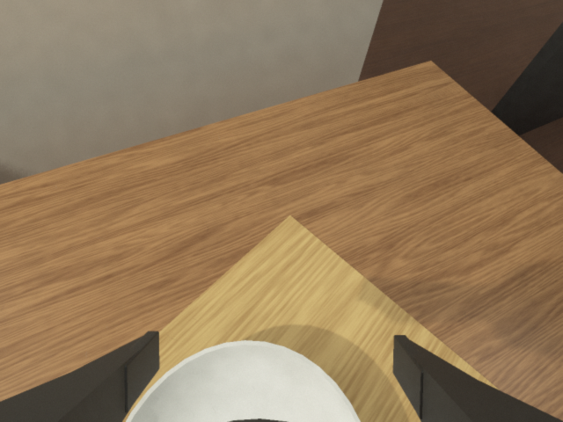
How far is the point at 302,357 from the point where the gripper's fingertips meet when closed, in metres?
0.11

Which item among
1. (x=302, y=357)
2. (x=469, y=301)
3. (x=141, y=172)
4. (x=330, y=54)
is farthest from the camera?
(x=330, y=54)

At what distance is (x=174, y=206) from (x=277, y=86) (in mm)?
388

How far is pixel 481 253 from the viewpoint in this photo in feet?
1.11

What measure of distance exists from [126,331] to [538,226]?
0.45 m

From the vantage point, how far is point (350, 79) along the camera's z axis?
0.71 meters

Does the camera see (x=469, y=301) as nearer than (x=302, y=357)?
No

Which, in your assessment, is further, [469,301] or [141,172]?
[141,172]

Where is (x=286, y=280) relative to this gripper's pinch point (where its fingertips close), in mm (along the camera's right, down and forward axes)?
(7, 7, 170)

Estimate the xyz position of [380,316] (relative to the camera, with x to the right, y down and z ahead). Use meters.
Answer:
(0.093, 0.099, 0.296)

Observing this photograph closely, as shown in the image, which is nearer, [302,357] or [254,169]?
[302,357]

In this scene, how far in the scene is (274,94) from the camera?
2.104 ft

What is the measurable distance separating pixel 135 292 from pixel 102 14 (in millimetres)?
355

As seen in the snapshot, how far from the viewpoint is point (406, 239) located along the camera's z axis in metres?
0.34

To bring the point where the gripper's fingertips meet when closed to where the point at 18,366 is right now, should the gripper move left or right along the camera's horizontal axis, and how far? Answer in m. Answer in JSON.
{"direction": "left", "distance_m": 0.211}

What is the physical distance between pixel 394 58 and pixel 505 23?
0.87 m

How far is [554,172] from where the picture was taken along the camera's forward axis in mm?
408

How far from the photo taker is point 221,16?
0.47 metres

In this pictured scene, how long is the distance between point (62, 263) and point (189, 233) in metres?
0.12

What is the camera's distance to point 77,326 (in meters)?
0.28

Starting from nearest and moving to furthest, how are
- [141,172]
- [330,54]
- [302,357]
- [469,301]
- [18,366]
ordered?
[302,357]
[18,366]
[469,301]
[141,172]
[330,54]

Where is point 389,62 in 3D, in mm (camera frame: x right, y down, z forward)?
(547, -752, 1605)

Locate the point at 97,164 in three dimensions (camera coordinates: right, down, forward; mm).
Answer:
(-214, -54, 368)

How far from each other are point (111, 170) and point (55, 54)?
0.19 metres

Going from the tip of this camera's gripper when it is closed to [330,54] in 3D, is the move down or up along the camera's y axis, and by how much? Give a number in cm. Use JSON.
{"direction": "up", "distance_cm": 37.2}

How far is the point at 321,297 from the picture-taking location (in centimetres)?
30.2

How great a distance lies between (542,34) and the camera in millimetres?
1850
